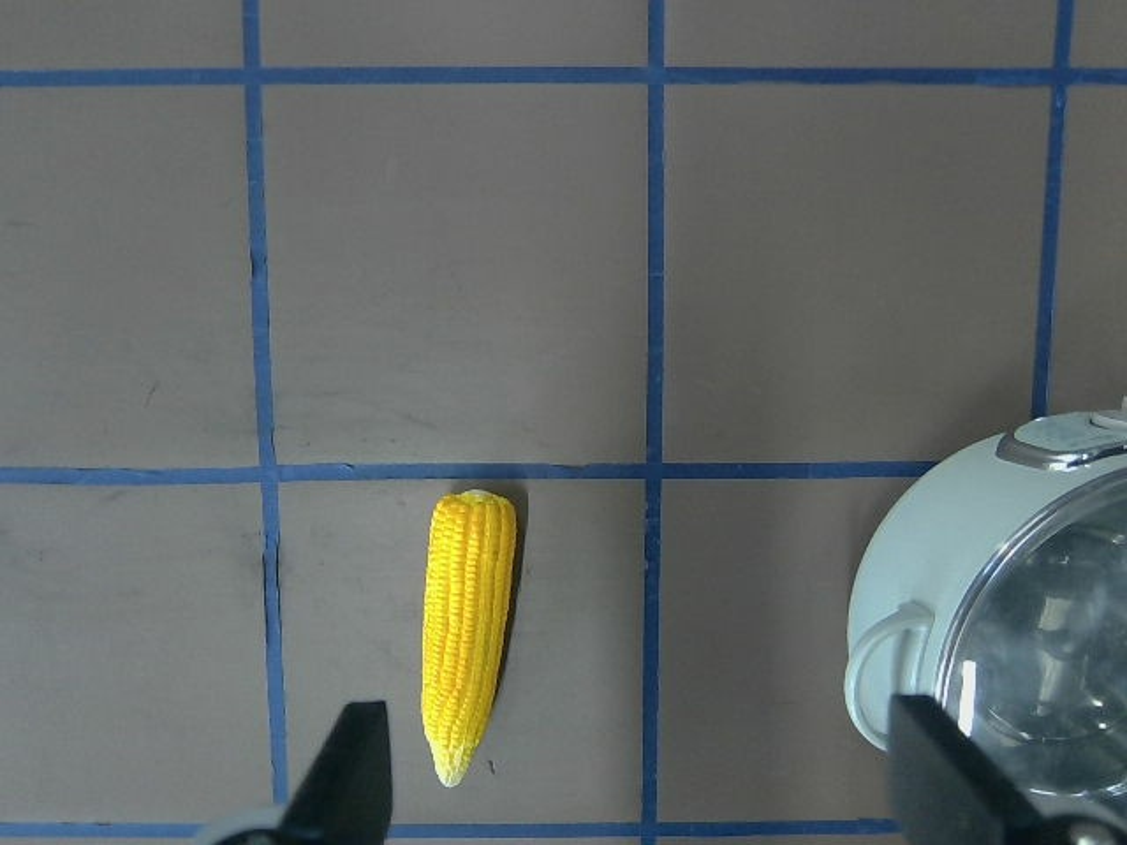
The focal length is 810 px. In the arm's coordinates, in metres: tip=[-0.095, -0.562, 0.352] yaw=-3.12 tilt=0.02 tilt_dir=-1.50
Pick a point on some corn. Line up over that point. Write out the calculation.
Corn: at (471, 631)
Going straight down, the gripper lands at: (589, 465)
Error right in the picture ≈ -0.071 m
Error up in the picture ≈ -0.091 m
Picture right, in the arm's axes = (cos(yaw), sin(yaw)) = (cos(-3.12), sin(-3.12)) = (-1.000, -0.022)
Picture up, in the arm's axes = (-sin(yaw), cos(yaw)) = (0.022, -1.000)
Move = error right · picture right + error up · picture up = -0.071 · (-1.000, -0.022) + (-0.091) · (0.022, -1.000) = (0.069, 0.093) m
New position = tip + move = (-0.095, -0.562) + (0.069, 0.093) = (-0.026, -0.469) m
Distance to move = √(0.069² + 0.093²) = 0.116 m
Lined up before the move (within 0.02 m)? 0.116 ≥ 0.02, so no
